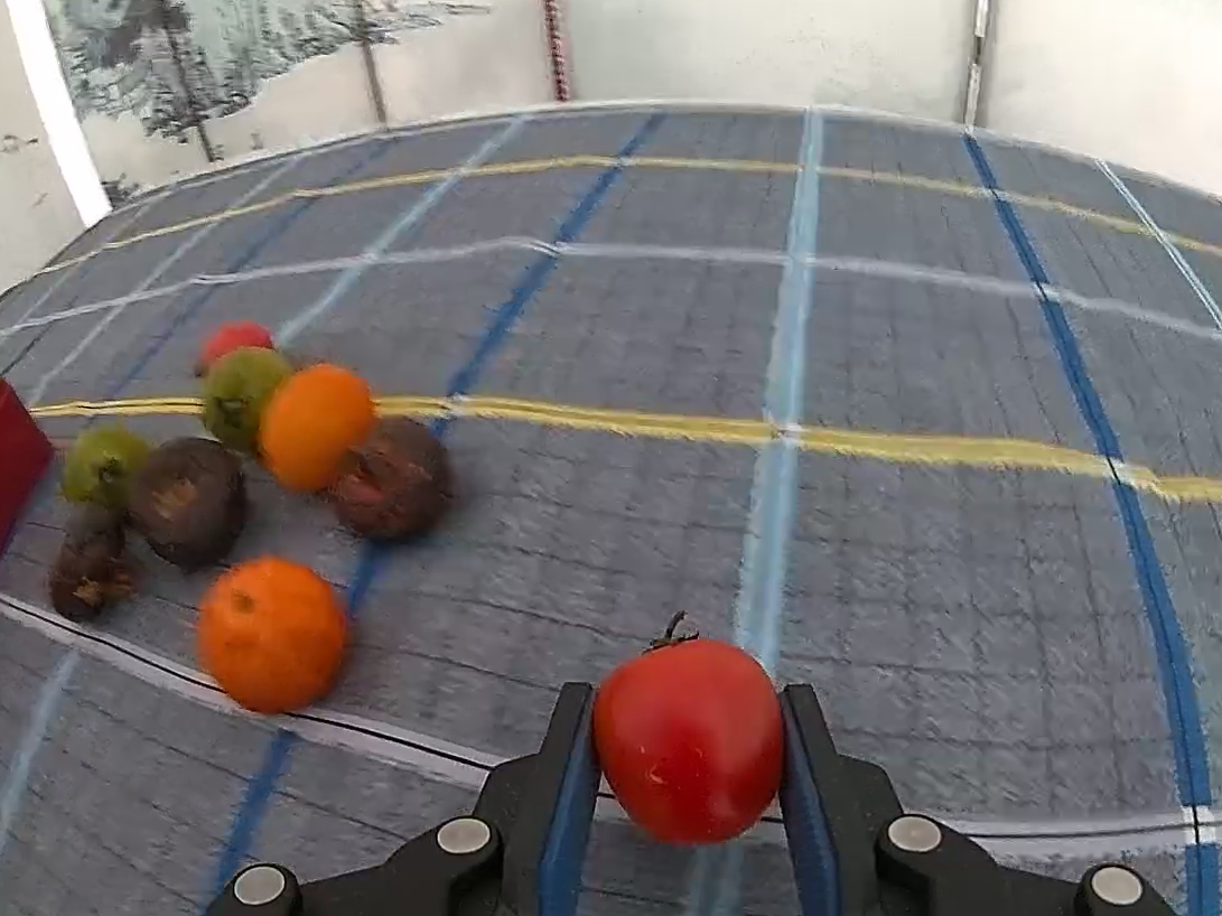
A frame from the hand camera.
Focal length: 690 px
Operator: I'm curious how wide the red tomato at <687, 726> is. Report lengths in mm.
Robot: Looks like 29 mm.
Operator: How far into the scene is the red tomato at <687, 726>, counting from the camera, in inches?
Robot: Close to 3.9 in.
